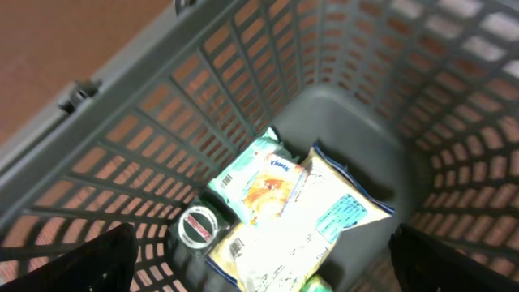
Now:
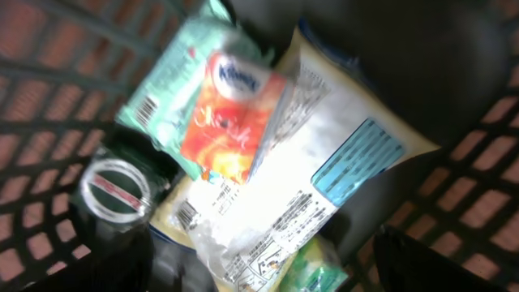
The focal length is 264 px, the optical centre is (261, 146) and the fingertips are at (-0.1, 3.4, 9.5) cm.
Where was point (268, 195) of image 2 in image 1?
[288, 233]
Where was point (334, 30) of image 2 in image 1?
[333, 150]
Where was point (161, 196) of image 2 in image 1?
[223, 235]
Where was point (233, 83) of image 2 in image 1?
[277, 168]
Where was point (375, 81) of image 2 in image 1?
[358, 179]
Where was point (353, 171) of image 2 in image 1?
[337, 221]
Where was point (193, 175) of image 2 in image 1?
[245, 221]
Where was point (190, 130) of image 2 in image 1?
[250, 190]
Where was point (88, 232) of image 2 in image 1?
[169, 256]
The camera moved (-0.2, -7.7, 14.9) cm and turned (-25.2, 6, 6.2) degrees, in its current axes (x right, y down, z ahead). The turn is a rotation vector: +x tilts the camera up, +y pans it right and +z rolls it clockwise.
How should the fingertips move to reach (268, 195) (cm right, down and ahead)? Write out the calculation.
In image 1: (288, 233)
Lens distortion: small
Without the rotation = (288, 233) rotated by (25.2, -6, -6.2) degrees = (262, 112)
Disparity in y = 112 - 195 = -83 px
Pixels from centre = 112 - 146 = -34 px
Depth = (focal length × move down - pixels from centre × move ahead) / disparity = (264 × (-7.7) - (-34) × 14.9) / (-83) = (-2032.8 - (-506.6)) / (-83) = -1526.2 / (-83) = 18.4 cm
Right of the camera = (x - centre x) × depth / focal length = (268 - 261) × 18.4 / 264 = 0.5 cm
Down from the camera = (y - centre y) × depth / focal length = (195 - 146) × 18.4 / 264 = 3.4 cm
Offset = (right, down, depth) - fingertips = (0.5, 3.4, 18.4) - (-0.1, 3.4, 9.5) = (0.6, 0.0, 8.9) cm
Between the fingers? no
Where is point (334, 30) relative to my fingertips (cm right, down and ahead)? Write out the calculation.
In image 1: (333, 150)
Lens distortion: small
Without the rotation = (333, 150) rotated by (25.2, -6, -6.2) degrees = (303, 21)
Disparity in x = 303 - 334 = -31 px
Pixels from centre = 303 - 261 = 42 px
Depth = (focal length × move right - pixels from centre × move ahead) / disparity = (264 × (-0.2) - 42 × 14.9) / (-31) = (-52.8 - 625.8) / (-31) = -678.6 / (-31) = 21.9 cm
Right of the camera = (x - centre x) × depth / focal length = (334 - 261) × 21.9 / 264 = 6.1 cm
Down from the camera = (y - centre y) × depth / focal length = (30 - 146) × 21.9 / 264 = -9.6 cm
Offset = (right, down, depth) - fingertips = (6.1, -9.6, 21.9) - (-0.1, 3.4, 9.5) = (6.2, -13.0, 12.4) cm
Between the fingers? no
